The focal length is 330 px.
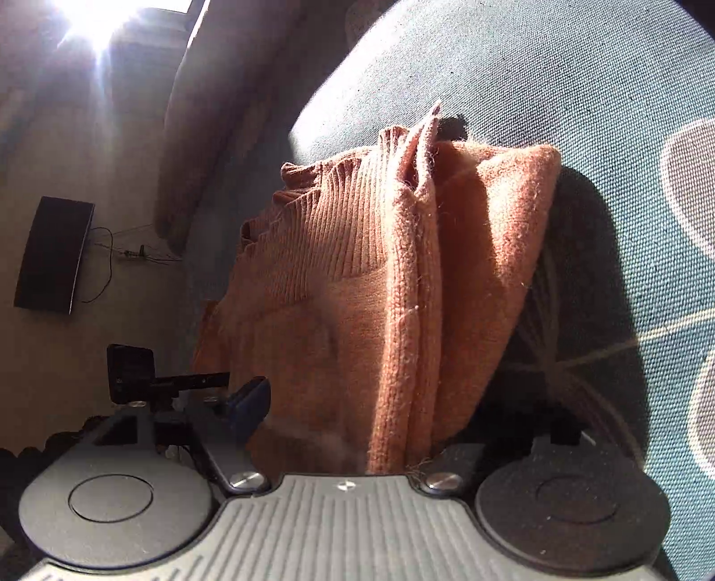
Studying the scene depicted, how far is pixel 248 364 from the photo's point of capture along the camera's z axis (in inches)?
11.82

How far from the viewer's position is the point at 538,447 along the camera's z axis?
63mm

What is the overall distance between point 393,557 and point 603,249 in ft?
0.342

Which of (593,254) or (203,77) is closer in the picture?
(593,254)

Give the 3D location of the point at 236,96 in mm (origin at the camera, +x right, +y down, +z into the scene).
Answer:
(-255, -496, 638)

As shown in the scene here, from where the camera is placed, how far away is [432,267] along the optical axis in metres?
0.102

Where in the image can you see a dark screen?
(53, 254)

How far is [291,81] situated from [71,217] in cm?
200.9

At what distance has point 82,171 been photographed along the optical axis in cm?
160.3

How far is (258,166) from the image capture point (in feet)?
1.481

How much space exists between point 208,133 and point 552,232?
91.6 centimetres

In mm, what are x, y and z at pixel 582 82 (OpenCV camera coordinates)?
(94, -90, 84)

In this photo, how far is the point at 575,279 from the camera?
0.093 metres

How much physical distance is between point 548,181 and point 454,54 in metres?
0.119

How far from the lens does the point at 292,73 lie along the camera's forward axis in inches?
15.97

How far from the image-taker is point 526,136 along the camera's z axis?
0.356 ft

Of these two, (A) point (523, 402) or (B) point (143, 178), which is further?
(B) point (143, 178)

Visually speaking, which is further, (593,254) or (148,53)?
(148,53)
